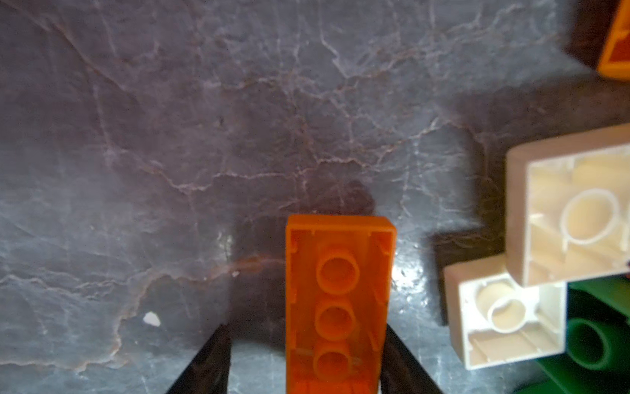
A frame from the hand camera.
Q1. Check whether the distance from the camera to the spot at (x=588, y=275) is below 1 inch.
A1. Nope.

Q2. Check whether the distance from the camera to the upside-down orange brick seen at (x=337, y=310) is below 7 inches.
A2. Yep.

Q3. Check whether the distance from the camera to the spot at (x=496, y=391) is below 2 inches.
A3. Nope.

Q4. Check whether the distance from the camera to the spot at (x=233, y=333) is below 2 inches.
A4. Nope.

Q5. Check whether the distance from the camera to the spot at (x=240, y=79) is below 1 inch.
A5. Nope.

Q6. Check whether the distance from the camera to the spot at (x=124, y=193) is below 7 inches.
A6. Yep.

